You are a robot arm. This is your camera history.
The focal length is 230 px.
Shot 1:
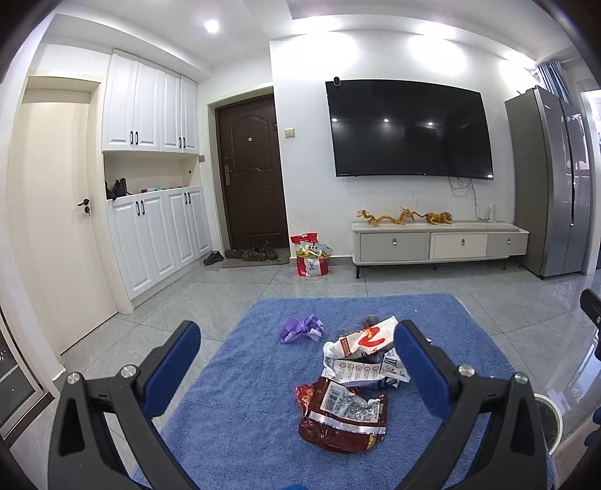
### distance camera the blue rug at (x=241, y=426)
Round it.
10 inches.

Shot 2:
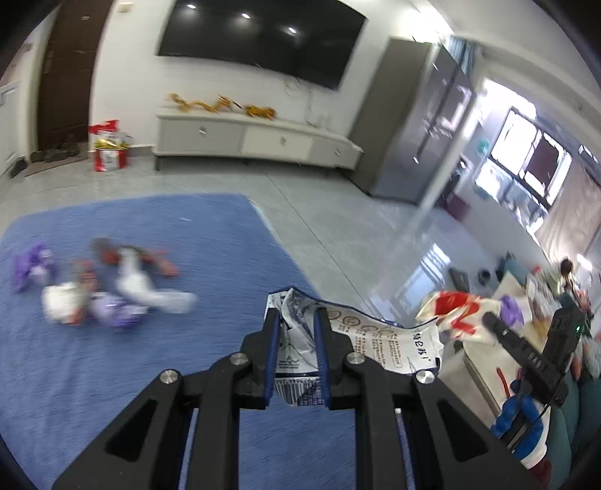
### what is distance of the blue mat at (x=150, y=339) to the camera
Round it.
8 inches.

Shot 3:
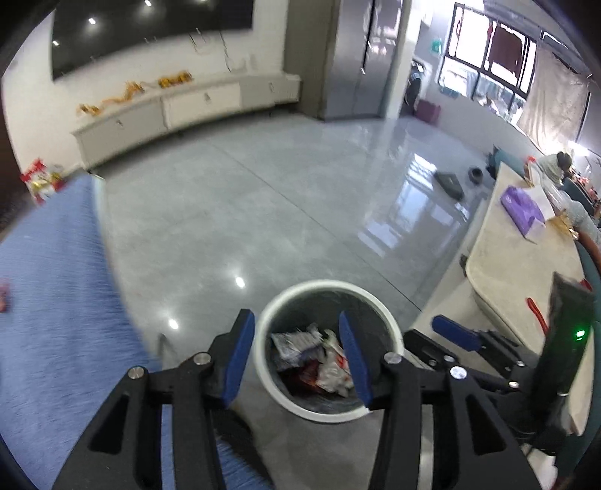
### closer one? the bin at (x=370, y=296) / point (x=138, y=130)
The bin at (x=370, y=296).

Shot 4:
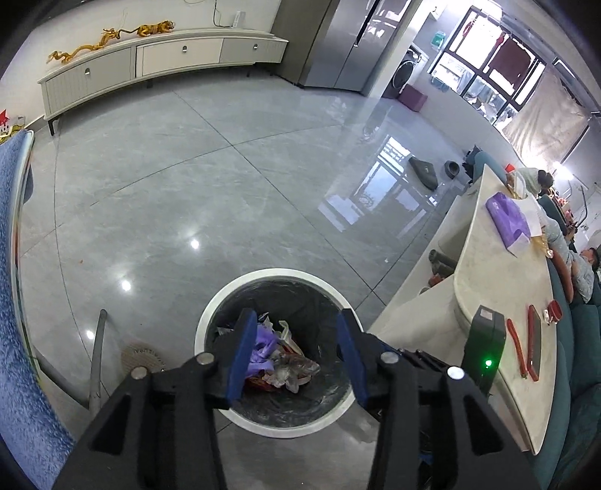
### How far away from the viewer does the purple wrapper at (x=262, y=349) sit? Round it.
14 inches.

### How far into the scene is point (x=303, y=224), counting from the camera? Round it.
30 inches.

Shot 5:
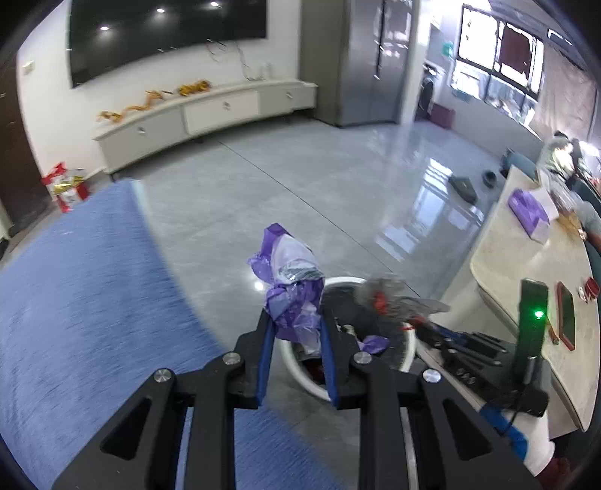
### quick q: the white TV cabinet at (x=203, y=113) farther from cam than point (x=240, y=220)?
Yes.

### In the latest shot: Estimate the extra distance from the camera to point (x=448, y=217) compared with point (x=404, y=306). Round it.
32 inches.

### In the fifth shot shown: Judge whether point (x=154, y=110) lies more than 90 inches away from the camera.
No.

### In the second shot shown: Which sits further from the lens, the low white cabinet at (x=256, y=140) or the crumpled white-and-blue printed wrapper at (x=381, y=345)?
The low white cabinet.

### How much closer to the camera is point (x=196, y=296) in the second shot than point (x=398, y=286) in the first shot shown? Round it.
53 inches.

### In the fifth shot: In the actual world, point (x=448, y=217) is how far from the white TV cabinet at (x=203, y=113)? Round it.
66 inches.

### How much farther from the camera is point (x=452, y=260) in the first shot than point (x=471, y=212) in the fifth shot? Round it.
20 inches.

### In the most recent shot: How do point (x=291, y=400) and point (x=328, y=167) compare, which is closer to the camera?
Point (x=291, y=400).

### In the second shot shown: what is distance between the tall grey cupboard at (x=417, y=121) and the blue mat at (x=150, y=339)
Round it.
90 inches.

